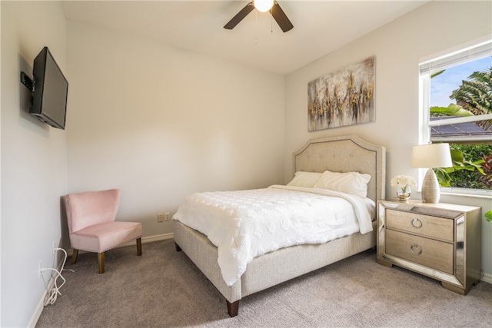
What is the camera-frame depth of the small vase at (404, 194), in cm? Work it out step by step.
Edges: (405, 186), (404, 202)
Actual size parallel to the image plane ≈ 16.9 cm
Size in the image = √((405 − 404)² + (202 − 186)²) = 16 px
Focal length ≈ 220 px
Distance = focal length × actual size ÷ size in the image = 220 × 16.9 ÷ 16 = 232.4 cm
